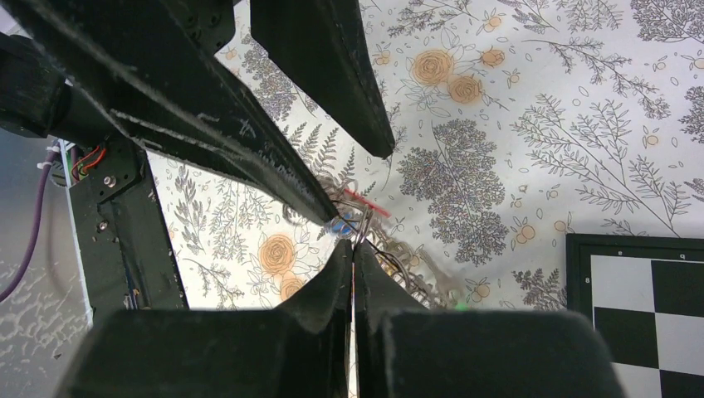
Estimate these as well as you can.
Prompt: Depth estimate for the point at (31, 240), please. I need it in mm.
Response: Around 437 mm.

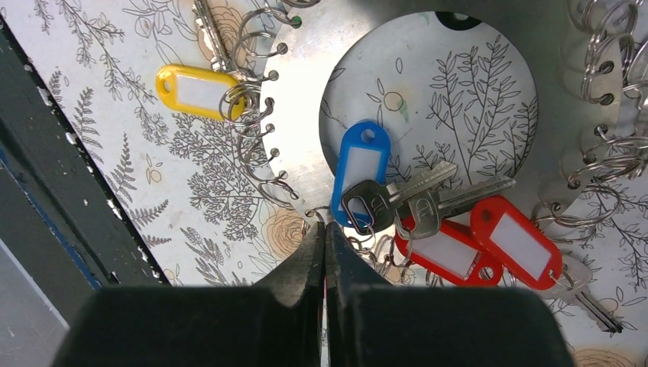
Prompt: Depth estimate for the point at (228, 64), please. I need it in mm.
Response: Around 152 mm.

